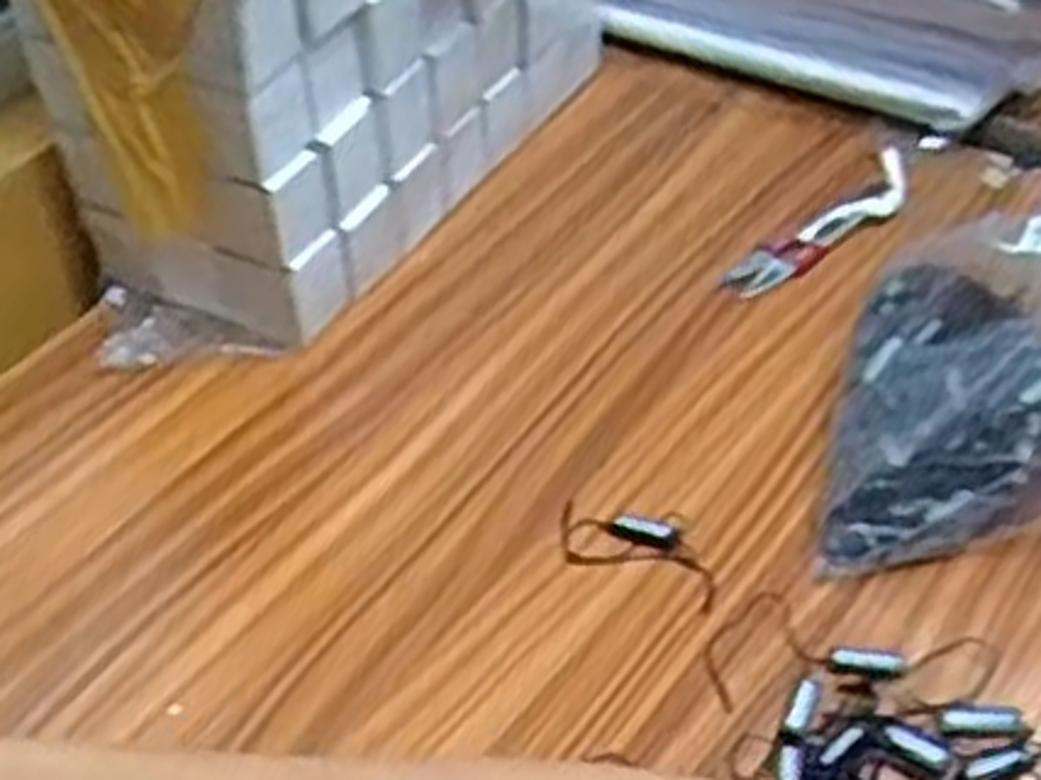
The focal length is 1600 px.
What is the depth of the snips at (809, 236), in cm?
76.7
